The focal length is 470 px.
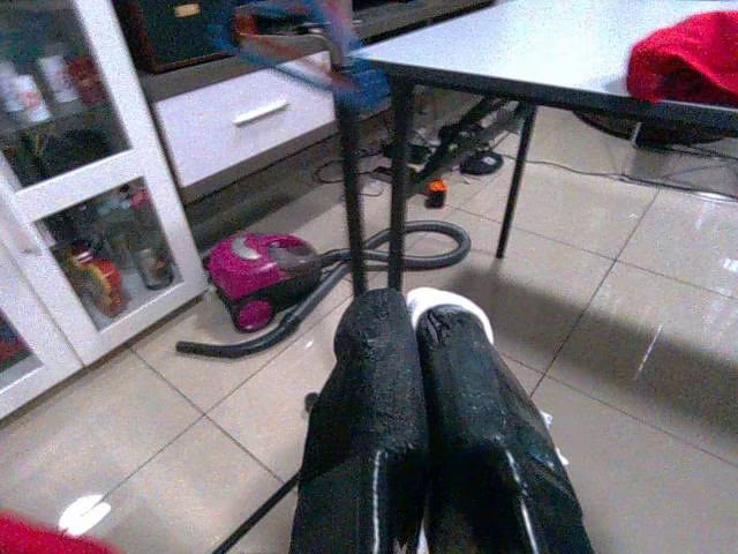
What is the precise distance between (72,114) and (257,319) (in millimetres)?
573

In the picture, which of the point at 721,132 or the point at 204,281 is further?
the point at 204,281

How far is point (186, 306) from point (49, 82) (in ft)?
2.001

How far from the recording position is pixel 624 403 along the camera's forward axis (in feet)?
3.287

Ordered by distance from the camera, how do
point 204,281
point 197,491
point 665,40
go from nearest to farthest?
1. point 665,40
2. point 197,491
3. point 204,281

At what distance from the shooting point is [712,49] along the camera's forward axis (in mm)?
431

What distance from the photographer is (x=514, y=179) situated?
1.265 m

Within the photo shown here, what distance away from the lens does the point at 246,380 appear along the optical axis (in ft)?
3.514

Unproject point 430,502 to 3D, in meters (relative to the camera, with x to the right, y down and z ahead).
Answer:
(0.008, 0.031, 0.064)

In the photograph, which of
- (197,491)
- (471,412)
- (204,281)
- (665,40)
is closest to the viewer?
(471,412)

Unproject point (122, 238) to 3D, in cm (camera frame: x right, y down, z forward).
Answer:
(-56.8, -8.3, 107.1)

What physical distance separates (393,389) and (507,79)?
0.558m

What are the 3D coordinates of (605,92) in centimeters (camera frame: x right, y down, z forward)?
(23.6, -18.4, 47.5)

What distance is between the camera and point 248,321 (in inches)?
45.64

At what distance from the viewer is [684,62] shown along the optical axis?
424 millimetres

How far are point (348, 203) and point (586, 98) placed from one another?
302 millimetres

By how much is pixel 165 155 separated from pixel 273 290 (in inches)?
15.43

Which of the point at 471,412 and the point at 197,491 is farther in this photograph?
the point at 197,491

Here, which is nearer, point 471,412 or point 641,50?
point 471,412

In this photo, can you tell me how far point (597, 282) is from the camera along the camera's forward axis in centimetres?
130.0

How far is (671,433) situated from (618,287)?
44.4 centimetres

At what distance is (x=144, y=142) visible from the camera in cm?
97.7

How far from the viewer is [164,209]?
106.8 centimetres
